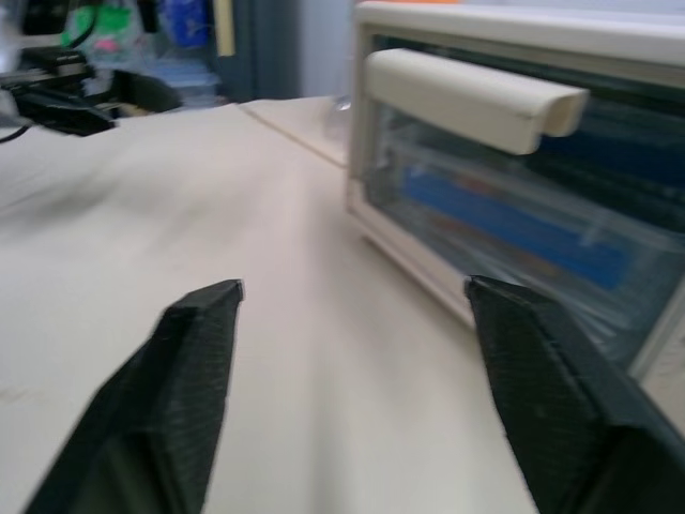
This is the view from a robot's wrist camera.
Question: Let me know the depth of point (430, 90). A rough figure will do.
Answer: 8 in

Question: distance camera point (216, 332)
A rough figure will do.
Answer: 3 in

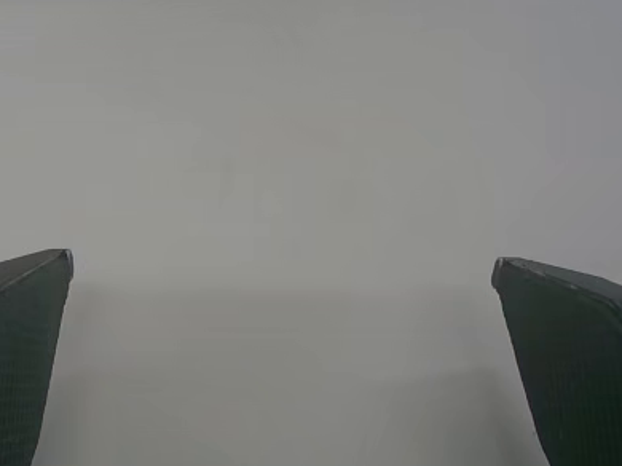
Question: Let me know the depth of point (356, 331). A rough figure will do.
Answer: 4 in

Question: distance camera point (39, 425)
A rough figure will do.
Answer: 3 in

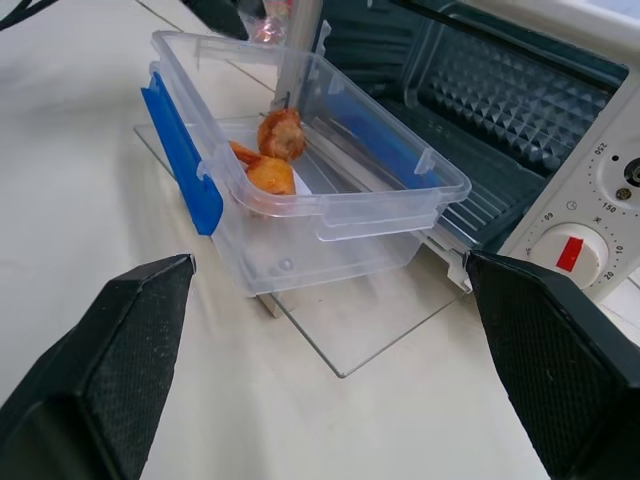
Question: Let me know the depth of point (101, 129). A rough figure will do.
Answer: 13 in

Question: distance camera point (533, 86)
A rough figure will do.
Answer: 15 in

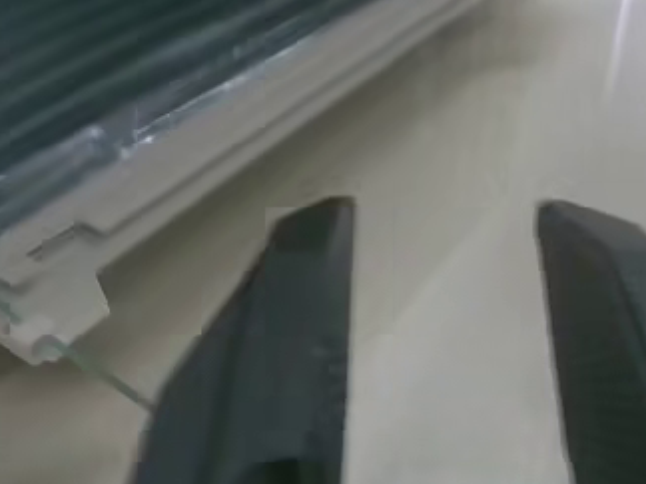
Question: Let me know the depth of point (447, 144). A rough figure will do.
Answer: 10 in

Question: distance camera point (224, 52)
A rough figure will do.
Answer: 10 in

